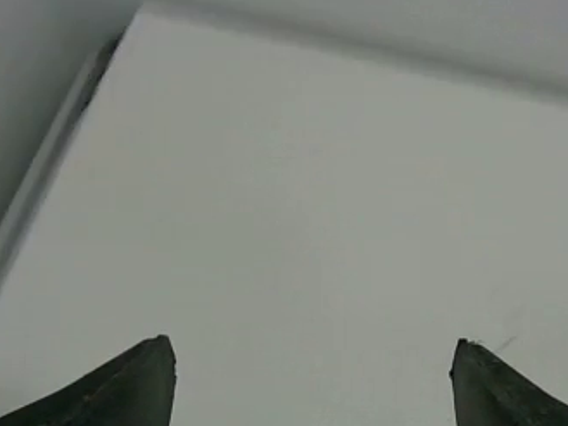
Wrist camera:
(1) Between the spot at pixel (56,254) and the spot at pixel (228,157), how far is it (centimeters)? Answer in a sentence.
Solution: The spot at pixel (228,157) and the spot at pixel (56,254) sit about 14.3 cm from each other.
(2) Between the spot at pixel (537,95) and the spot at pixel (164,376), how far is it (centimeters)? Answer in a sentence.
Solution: The spot at pixel (164,376) and the spot at pixel (537,95) sit about 47.8 cm from each other.
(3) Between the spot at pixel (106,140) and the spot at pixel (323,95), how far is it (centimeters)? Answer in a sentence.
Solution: The spot at pixel (323,95) and the spot at pixel (106,140) sit about 17.2 cm from each other.
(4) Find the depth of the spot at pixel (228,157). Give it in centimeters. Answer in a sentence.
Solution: Looking through the camera, the spot at pixel (228,157) is about 52.6 cm away.
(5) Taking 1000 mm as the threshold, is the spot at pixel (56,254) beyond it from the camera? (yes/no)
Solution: No
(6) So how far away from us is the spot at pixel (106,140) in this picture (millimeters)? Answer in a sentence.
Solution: The range from the camera to the spot at pixel (106,140) is 537 mm.
